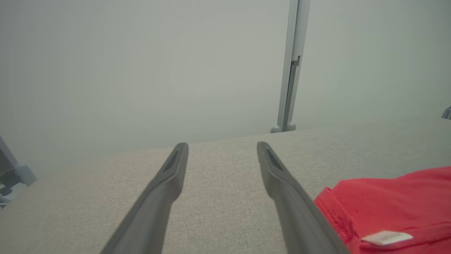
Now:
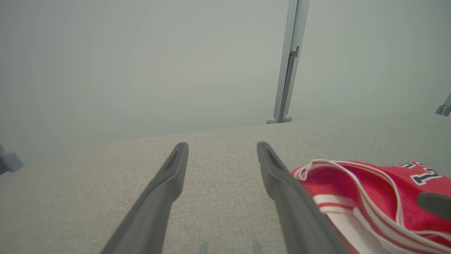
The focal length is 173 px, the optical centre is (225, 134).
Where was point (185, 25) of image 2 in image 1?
[189, 40]
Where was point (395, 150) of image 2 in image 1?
[398, 158]
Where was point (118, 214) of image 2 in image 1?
hidden
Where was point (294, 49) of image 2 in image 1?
[295, 58]
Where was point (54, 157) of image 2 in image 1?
[67, 171]
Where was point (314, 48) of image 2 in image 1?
[315, 56]
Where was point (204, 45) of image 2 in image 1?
[208, 58]
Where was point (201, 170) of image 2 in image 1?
[208, 181]
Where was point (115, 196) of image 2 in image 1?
[127, 208]
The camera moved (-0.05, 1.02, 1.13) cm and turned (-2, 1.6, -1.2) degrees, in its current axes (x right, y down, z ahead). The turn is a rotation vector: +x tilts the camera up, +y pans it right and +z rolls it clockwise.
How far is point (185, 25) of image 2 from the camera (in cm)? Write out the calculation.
In image 1: (189, 40)
Lens distortion: small
Without the rotation = (189, 40) rotated by (2, -1.6, 1.2) degrees = (185, 31)
Disparity in y = 31 - 25 = 6 px, too small to triangulate
Depth ≈ 49.1 cm
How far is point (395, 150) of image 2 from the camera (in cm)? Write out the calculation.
In image 1: (398, 158)
Lens distortion: too large to triangulate
Depth ≈ 28.6 cm
